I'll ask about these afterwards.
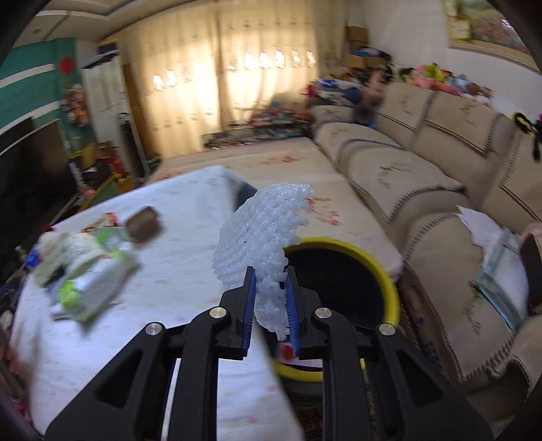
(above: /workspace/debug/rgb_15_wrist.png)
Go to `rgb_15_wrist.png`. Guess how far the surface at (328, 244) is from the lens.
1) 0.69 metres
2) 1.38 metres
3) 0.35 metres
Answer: 3)
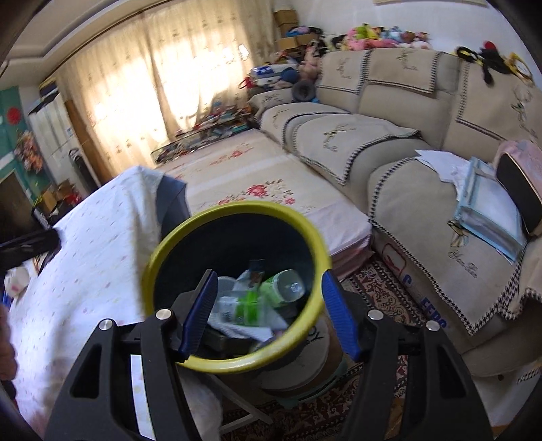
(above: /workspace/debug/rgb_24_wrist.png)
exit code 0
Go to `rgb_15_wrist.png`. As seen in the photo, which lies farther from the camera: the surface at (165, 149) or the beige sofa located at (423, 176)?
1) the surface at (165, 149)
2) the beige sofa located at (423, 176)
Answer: 1)
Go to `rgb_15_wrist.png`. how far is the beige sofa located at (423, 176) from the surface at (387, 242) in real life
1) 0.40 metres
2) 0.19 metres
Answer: 1)
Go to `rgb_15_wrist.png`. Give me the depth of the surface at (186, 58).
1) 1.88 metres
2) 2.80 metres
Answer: 1)
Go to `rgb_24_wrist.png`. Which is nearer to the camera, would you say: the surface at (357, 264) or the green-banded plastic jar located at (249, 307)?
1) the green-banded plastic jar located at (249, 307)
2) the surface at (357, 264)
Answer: 1)
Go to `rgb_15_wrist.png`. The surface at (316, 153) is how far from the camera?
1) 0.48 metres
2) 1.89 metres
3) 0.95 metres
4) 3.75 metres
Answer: 2)
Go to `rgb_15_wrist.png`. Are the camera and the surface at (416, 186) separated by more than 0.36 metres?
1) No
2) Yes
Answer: 2)
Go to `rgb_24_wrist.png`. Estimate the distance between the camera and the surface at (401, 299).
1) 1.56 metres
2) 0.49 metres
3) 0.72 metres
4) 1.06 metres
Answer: 3)
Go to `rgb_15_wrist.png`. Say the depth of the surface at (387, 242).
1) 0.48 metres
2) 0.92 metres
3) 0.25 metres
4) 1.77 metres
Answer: 2)
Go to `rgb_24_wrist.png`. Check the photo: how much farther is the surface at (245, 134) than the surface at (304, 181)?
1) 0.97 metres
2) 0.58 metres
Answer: 1)
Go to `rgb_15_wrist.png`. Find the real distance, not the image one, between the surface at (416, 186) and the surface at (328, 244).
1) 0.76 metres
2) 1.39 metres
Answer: 1)
